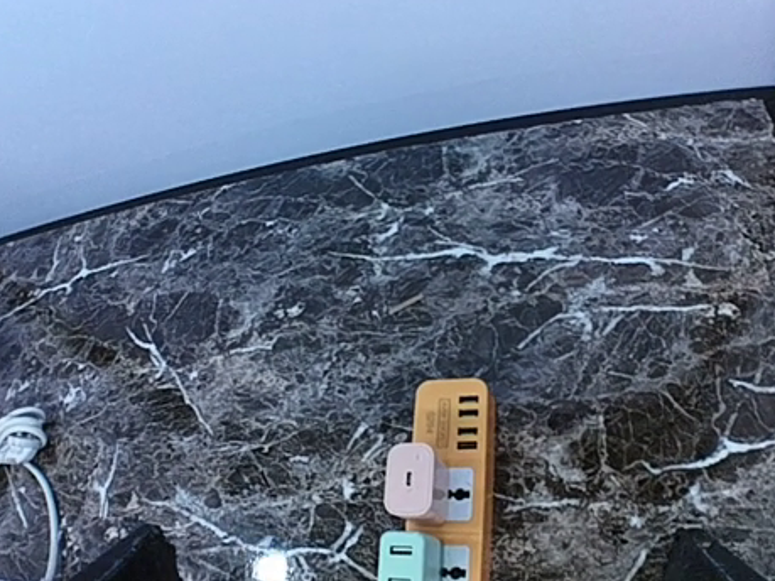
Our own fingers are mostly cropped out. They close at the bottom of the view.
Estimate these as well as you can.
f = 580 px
The forward distance from the fingertips along the gripper's axis to the pink plug at (414, 492) is 16.2 cm.
The left/right displacement of the orange plastic power strip at (453, 409) relative to the tool tip is 2.0 cm to the right.
Along the gripper's pointing direction, the orange plastic power strip at (453, 409) lies ahead of the fingertips by 23.5 cm.
The green plug at (411, 556) sits 28.4 cm from the camera.
Relative to the jaws, the side-to-side position of the pink plug at (414, 492) is 0.4 cm to the left.
